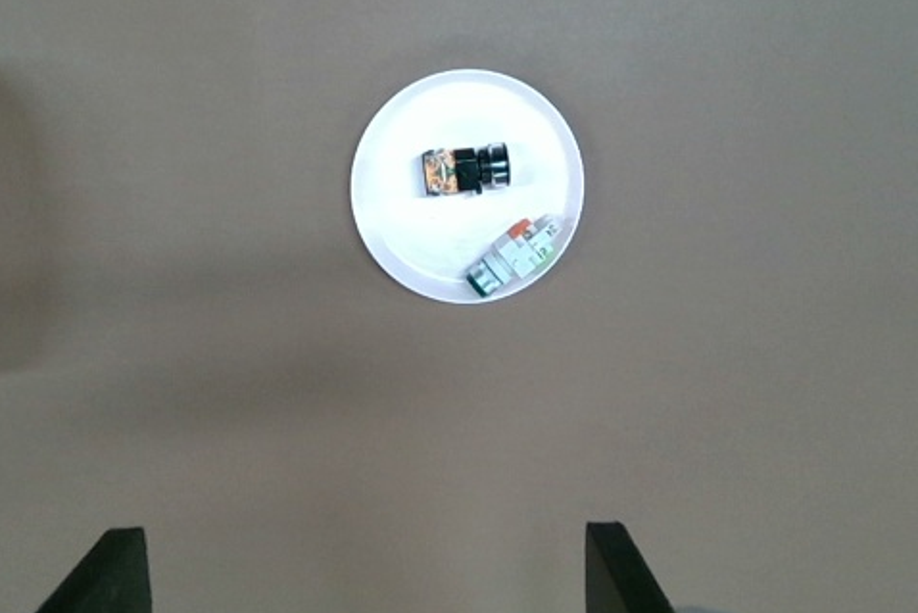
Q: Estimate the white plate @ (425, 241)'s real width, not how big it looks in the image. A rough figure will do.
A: About 18 centimetres.
